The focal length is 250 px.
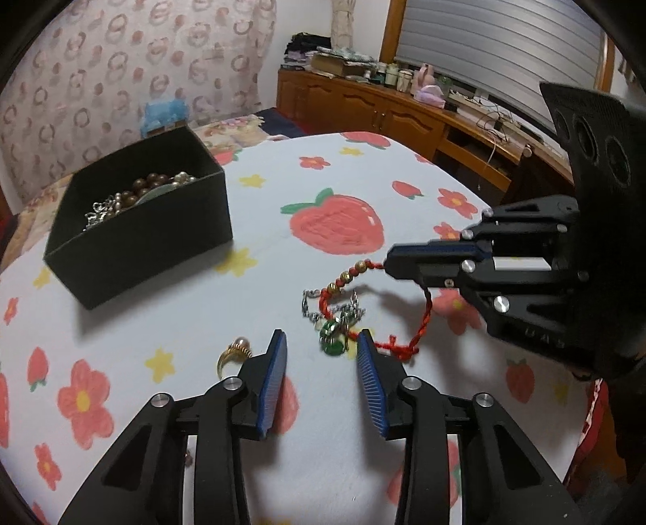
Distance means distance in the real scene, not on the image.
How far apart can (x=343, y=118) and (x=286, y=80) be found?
0.768 m

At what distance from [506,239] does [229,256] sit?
0.576 feet

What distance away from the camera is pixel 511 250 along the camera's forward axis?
0.372ft

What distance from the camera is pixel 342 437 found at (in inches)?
4.02

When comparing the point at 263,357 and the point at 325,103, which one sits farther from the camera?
the point at 325,103

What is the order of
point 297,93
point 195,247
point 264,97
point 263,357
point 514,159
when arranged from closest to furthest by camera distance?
1. point 263,357
2. point 195,247
3. point 514,159
4. point 297,93
5. point 264,97

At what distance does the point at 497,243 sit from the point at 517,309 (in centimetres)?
5.7

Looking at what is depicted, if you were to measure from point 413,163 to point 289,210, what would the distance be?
20.8 cm

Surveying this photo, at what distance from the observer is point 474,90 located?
1.026 meters

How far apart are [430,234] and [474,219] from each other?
88 millimetres

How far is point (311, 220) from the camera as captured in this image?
7.66 inches

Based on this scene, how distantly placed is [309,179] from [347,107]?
1465mm

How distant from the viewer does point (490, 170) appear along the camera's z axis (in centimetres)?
85.3

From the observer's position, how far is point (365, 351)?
0.107m

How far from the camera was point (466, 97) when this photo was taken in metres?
1.051

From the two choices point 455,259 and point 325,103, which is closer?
point 455,259

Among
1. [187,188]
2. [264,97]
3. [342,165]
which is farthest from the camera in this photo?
[264,97]

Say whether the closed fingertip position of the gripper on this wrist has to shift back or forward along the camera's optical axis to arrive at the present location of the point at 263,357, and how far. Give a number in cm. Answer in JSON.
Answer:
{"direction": "back", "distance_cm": 3.4}

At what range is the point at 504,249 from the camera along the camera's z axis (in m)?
0.116

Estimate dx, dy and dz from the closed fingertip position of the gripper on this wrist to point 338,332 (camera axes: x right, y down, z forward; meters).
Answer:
(0.009, -0.002, 0.006)

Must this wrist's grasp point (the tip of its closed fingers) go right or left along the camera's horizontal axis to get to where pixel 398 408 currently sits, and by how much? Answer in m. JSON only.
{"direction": "right", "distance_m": 0.024}

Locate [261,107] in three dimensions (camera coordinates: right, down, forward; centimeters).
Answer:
(-51.9, -142.6, 172.1)

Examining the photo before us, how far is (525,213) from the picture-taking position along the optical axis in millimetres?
111

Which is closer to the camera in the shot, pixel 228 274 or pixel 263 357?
pixel 263 357

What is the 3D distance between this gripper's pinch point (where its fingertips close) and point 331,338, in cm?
0.6

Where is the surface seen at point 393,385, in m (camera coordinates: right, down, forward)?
(0.025, 0.039, 0.079)

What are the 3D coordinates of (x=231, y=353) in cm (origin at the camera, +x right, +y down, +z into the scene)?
(-4.9, 4.2, 12.1)
